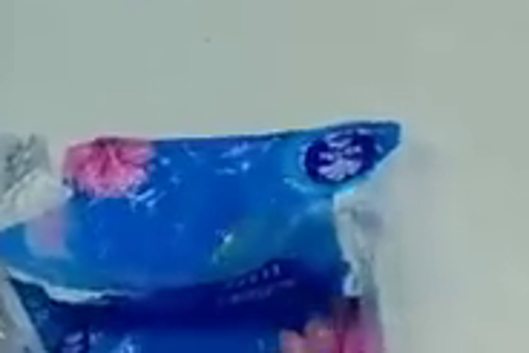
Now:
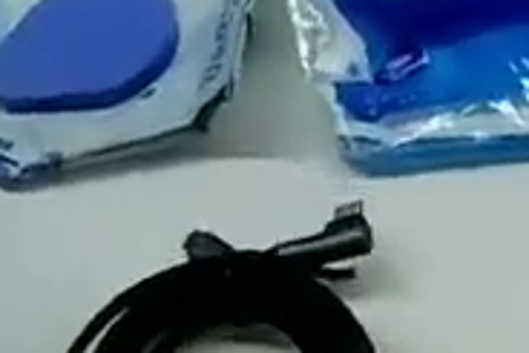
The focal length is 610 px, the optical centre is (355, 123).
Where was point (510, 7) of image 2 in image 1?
[144, 317]
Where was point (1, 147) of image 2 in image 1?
out of view
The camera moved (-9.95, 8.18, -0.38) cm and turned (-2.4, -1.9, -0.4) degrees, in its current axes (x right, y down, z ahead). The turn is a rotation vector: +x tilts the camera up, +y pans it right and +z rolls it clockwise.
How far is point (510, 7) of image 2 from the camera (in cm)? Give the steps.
Match in image 1: (144, 317)
Lens distortion: too large to triangulate
Depth by eye: about 16.8 cm
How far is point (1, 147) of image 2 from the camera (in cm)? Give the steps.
Match in image 1: out of view, so can't triangulate
Depth by eye: about 22.5 cm
